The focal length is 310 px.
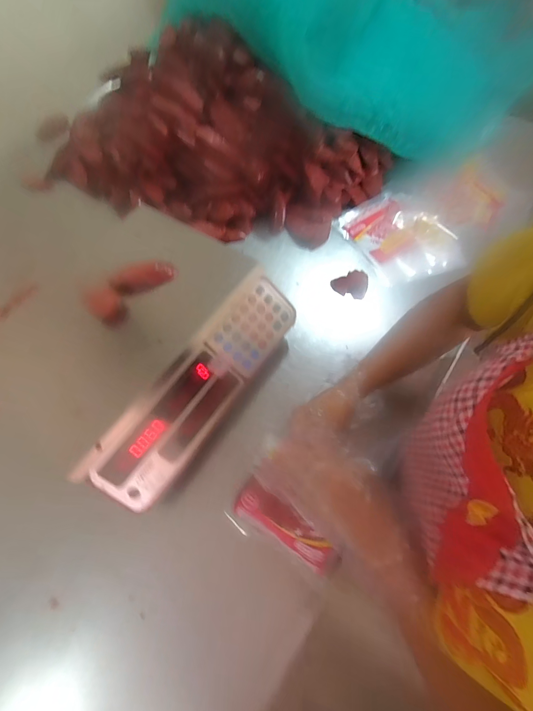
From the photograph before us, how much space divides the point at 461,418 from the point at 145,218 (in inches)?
20.00

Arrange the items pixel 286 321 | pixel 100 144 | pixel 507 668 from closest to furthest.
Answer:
1. pixel 507 668
2. pixel 286 321
3. pixel 100 144

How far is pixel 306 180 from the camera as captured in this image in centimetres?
61.9

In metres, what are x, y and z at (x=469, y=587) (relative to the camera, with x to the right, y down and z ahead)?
(0.140, 0.160, 0.216)

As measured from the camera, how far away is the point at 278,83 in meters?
0.537

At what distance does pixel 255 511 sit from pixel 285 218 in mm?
529

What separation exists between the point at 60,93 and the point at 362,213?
1.031m

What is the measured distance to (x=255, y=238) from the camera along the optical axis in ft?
2.047

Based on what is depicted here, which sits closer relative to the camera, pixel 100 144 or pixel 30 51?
pixel 100 144

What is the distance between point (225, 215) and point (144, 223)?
0.176 meters

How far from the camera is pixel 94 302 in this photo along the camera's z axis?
41.5 cm

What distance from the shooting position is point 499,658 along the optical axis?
0.609 ft

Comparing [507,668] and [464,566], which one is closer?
[507,668]

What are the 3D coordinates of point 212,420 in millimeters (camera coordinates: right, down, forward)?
(-74, 90, 433)

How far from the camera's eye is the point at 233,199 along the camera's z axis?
62.0 cm

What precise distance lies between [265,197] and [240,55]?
21.9cm

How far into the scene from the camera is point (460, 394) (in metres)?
0.264

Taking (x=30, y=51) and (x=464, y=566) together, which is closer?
(x=464, y=566)

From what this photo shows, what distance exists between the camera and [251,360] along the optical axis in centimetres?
45.0

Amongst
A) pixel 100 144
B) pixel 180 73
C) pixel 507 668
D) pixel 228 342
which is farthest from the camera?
pixel 100 144

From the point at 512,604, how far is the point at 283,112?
70.4cm

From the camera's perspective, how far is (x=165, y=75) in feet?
1.779

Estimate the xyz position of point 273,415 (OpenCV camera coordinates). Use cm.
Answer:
(1.1, 8.9, 46.8)
